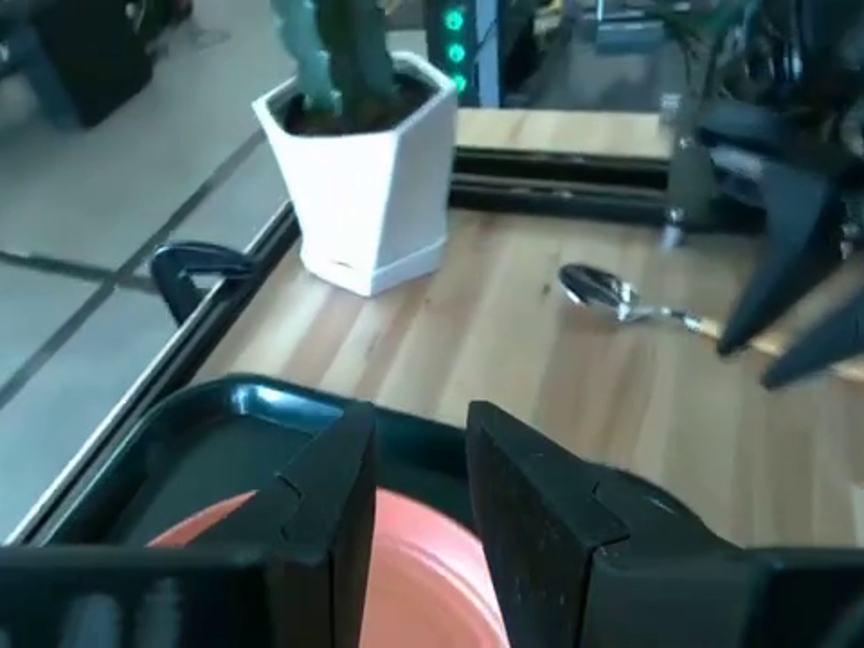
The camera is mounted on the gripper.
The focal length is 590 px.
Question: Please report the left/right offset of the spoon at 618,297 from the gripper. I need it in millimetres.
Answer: 161 mm right or so.

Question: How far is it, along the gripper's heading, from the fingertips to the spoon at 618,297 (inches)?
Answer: Around 11.7 in to go.

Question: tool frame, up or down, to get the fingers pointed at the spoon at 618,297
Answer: Shift down.

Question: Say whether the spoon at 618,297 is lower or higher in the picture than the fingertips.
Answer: The spoon at 618,297 is higher in the picture.

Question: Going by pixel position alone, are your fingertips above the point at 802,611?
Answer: Yes.

